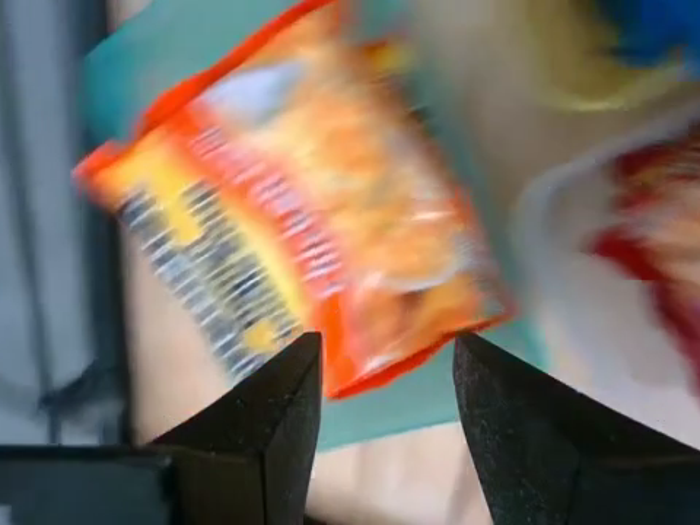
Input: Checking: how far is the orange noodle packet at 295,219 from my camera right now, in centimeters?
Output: 15.9 cm
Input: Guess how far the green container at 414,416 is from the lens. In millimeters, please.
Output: 182 mm
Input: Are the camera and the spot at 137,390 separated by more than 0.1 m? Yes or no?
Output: yes
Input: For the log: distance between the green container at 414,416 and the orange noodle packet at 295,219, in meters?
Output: 0.089 m
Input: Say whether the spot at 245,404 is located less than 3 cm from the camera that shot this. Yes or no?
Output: no
